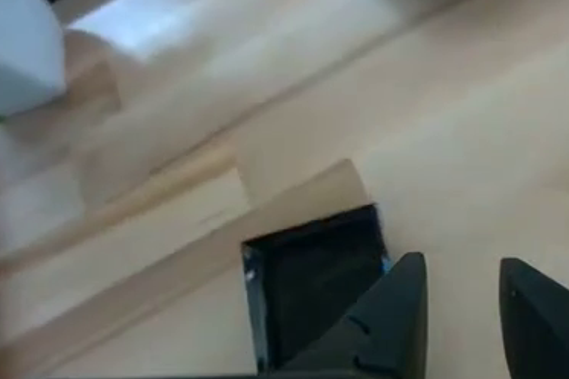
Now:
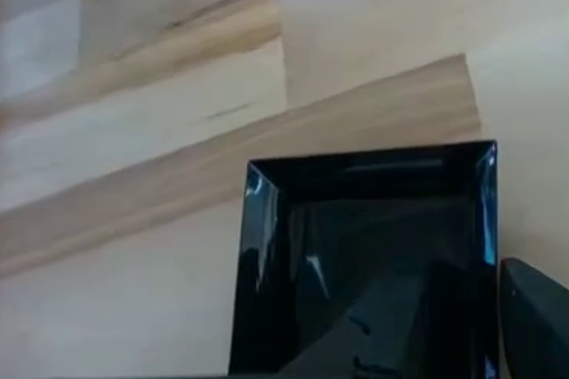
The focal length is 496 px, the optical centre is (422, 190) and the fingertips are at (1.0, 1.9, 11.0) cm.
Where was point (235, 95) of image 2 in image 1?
[210, 207]
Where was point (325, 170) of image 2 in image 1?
[286, 238]
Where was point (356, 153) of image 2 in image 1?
[302, 225]
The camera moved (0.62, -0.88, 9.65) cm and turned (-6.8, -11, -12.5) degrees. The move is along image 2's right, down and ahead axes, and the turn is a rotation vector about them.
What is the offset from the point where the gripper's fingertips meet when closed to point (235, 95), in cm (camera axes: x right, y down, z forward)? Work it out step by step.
Match in image 1: (210, 207)
Lens distortion: small
With the camera's turn undone = (210, 207) rotated by (6.8, 11, 12.5) degrees = (321, 115)
Shift in x = 321 - 235 = 86 px
Pixels from centre = 321 - 422 = -101 px
Depth = (focal length * move right - pixels from centre * move ahead) / shift = (496 * 0.62 - (-101) * 9.65) / 86 = (307.52 - (-974.65)) / 86 = 1282.17 / 86 = 14.9 cm
Right of the camera = (x - centre x) * depth / focal length = (235 - 422) * 14.9 / 496 = -5.6 cm
Down from the camera = (y - centre y) * depth / focal length = (95 - 190) * 14.9 / 496 = -2.9 cm
Offset = (right, down, depth) - fingertips = (-5.6, -2.9, 14.9) - (1.0, 1.9, 11.0) = (-6.6, -4.8, 3.9) cm
Between the fingers? no
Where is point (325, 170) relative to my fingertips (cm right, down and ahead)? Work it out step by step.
Match in image 1: (286, 238)
Lens distortion: small
With the camera's turn undone = (286, 238) rotated by (6.8, 11, 12.5) degrees = (383, 159)
Shift in x = 383 - 325 = 58 px
Pixels from centre = 383 - 422 = -39 px
Depth = (focal length * move right - pixels from centre * move ahead) / shift = (496 * 0.62 - (-39) * 9.65) / 58 = (307.52 - (-376.35)) / 58 = 683.87 / 58 = 11.8 cm
Right of the camera = (x - centre x) * depth / focal length = (325 - 422) * 11.8 / 496 = -2.3 cm
Down from the camera = (y - centre y) * depth / focal length = (170 - 190) * 11.8 / 496 = -0.5 cm
Offset = (right, down, depth) - fingertips = (-2.3, -0.5, 11.8) - (1.0, 1.9, 11.0) = (-3.3, -2.4, 0.8) cm
Between the fingers? no
